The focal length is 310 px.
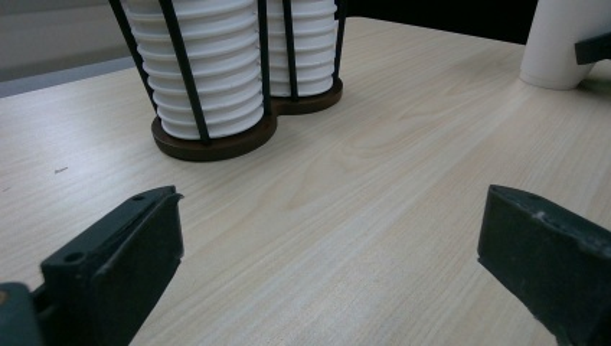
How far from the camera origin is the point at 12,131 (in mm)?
274

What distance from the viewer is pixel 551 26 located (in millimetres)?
322

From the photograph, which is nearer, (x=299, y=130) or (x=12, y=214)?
(x=12, y=214)

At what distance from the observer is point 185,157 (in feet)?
0.773

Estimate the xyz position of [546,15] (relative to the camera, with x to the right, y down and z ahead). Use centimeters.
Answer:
(25.1, -16.5, 32.3)

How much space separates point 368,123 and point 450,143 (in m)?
0.072

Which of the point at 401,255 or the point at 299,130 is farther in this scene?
the point at 299,130

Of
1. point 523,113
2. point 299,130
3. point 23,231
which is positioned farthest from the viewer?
point 523,113

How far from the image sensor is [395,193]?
8.19 inches

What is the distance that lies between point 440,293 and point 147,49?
227 mm

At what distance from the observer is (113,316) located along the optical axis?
0.200 feet

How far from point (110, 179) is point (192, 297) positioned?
0.124 metres

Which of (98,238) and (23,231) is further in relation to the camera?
(23,231)

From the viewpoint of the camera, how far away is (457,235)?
178 mm

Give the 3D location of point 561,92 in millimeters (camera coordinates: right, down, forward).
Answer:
(280, -88, 339)

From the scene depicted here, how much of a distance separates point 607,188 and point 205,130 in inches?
11.09

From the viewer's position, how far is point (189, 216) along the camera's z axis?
0.191m

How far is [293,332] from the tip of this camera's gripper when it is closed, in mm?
67

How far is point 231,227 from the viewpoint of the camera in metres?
0.184

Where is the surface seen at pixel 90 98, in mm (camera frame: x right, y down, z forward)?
(-230, -80, 331)

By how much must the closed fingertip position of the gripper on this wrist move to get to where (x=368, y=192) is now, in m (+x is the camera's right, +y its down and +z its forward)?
(0.032, 0.005, 0.095)

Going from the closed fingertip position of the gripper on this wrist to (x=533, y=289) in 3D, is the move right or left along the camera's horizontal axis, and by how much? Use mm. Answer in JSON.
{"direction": "right", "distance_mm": 42}

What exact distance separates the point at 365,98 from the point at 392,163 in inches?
4.68

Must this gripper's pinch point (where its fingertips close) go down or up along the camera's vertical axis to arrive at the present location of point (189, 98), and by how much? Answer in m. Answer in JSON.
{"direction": "up", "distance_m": 0.058}

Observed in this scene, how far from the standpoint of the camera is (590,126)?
28.1cm

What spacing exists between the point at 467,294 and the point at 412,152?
0.124 meters

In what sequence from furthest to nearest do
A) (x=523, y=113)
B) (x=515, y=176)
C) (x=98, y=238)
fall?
(x=523, y=113) > (x=515, y=176) > (x=98, y=238)
